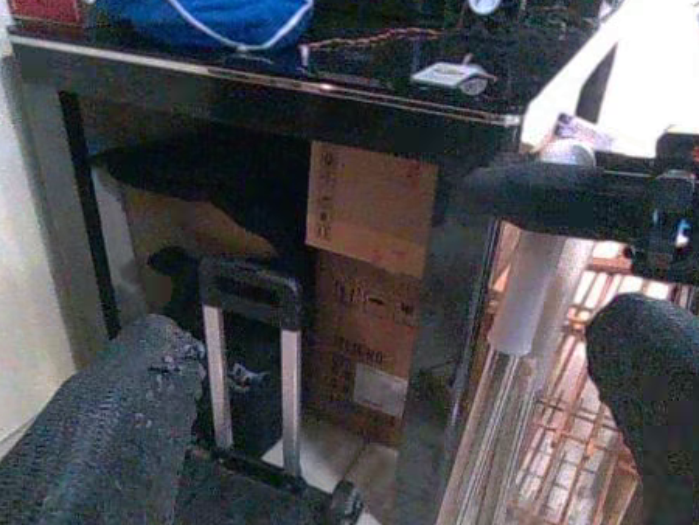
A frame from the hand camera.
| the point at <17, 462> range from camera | 0.065 m |
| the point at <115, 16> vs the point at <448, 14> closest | The point at <115, 16> |
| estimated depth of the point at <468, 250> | 0.724 m |
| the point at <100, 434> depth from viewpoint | 0.068 m |
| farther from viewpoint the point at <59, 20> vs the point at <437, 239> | The point at <59, 20> |
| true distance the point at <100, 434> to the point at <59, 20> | 0.957 m |
